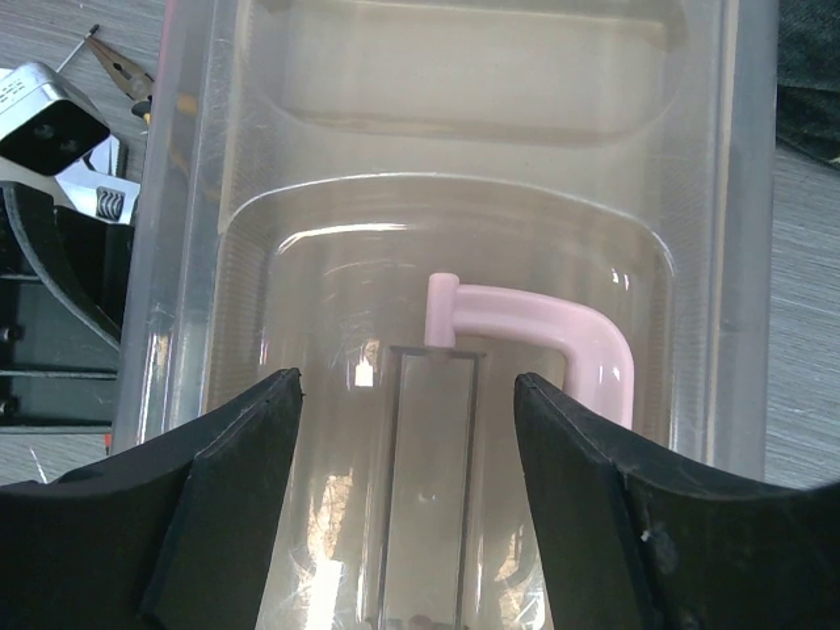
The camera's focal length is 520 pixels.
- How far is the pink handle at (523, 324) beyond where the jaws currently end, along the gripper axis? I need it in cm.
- 1.1 centimetres
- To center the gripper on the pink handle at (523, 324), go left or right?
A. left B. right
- B
